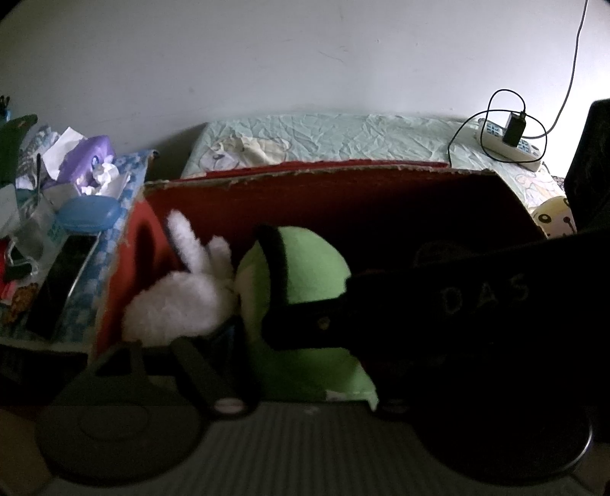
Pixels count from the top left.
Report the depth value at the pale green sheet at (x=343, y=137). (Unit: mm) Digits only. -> 477
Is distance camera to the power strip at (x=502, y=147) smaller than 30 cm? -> No
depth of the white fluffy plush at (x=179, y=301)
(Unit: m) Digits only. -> 0.129
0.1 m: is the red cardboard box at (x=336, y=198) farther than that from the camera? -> Yes
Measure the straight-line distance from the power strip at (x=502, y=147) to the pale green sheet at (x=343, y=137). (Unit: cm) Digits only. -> 35.1
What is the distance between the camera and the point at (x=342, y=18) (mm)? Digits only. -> 393
